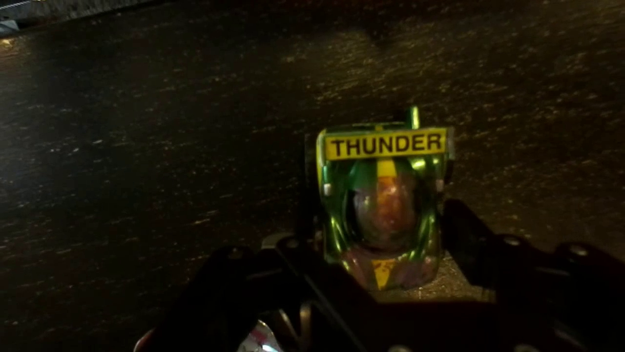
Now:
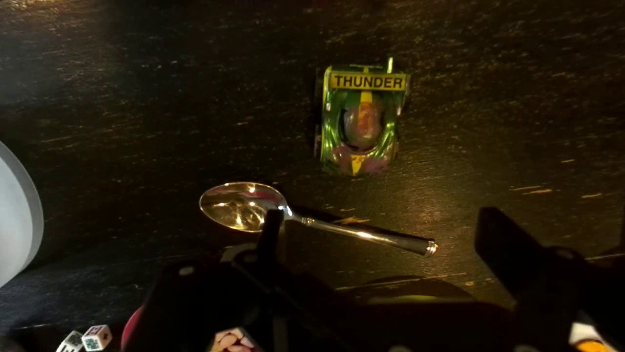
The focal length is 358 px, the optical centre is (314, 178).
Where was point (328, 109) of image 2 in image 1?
[328, 193]
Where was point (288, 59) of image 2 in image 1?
[263, 126]
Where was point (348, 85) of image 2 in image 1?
[355, 153]
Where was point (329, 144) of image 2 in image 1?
[336, 248]
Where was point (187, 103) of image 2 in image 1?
[119, 199]
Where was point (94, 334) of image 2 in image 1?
out of view
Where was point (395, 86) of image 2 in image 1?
[431, 147]
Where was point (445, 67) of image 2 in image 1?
[486, 121]
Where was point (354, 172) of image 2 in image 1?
[380, 285]
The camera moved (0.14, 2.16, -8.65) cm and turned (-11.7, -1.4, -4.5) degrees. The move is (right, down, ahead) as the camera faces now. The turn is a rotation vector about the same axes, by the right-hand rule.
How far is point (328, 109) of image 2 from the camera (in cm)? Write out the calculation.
In image 1: (328, 193)
Lens distortion: small
Without the rotation = (328, 193) rotated by (11.7, 1.4, 4.5) degrees = (339, 121)
Parallax in y = 121 − 109 = 12 px
Pixels from centre = 121 − 178 = -57 px
Depth = (focal length × move down − pixels from centre × move ahead) ÷ parallax = (358 × 2.16 − (-57) × (-8.65)) ÷ 12 = (773.28 − 493.05) ÷ 12 = 280.23 ÷ 12 = 23.4 cm
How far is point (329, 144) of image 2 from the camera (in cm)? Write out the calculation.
In image 1: (336, 248)
Lens distortion: small
Without the rotation = (336, 248) rotated by (11.7, 1.4, 4.5) degrees = (342, 176)
Parallax in y = 176 − 144 = 32 px
Pixels from centre = 176 − 178 = -2 px
Depth = (focal length × move down − pixels from centre × move ahead) ÷ parallax = (358 × 2.16 − (-2) × (-8.65)) ÷ 32 = (773.28 − 17.3) ÷ 32 = 755.98 ÷ 32 = 23.6 cm
